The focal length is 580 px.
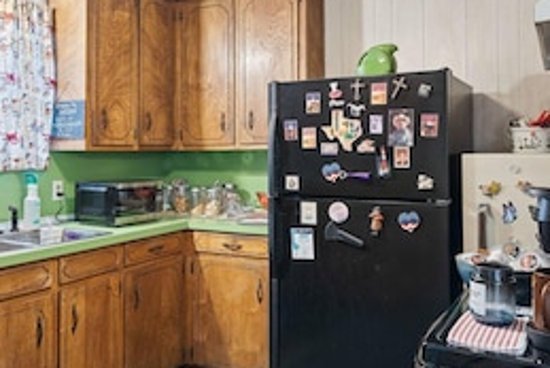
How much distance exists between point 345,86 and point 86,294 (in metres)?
1.53

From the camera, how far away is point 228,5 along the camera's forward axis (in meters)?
3.59

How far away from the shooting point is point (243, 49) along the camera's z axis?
354cm

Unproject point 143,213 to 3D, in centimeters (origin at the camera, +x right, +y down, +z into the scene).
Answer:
(-76, 16, 325)

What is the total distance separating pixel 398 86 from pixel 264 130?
111 centimetres

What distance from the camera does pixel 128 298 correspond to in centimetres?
290

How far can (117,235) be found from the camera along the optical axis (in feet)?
9.26

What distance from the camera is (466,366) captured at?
1124 millimetres

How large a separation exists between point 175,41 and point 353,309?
211 cm

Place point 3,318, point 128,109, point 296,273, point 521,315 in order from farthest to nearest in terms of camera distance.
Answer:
point 128,109 > point 296,273 > point 3,318 > point 521,315

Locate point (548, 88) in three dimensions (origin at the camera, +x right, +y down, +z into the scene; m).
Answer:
(1.44, -0.52, 3.18)

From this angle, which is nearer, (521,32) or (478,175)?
(478,175)

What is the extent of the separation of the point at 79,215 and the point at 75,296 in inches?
29.8

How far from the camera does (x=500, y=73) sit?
328 centimetres

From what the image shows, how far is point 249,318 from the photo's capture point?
316 cm

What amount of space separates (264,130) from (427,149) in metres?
1.21

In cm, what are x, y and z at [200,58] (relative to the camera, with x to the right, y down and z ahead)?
(-49, -82, 368)

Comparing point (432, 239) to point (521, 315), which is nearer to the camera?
point (521, 315)

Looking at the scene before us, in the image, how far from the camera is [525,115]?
127 inches

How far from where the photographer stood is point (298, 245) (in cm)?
276

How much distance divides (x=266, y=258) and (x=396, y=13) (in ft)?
5.44

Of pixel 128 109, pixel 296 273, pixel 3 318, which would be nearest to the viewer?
pixel 3 318

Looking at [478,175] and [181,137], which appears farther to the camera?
[181,137]
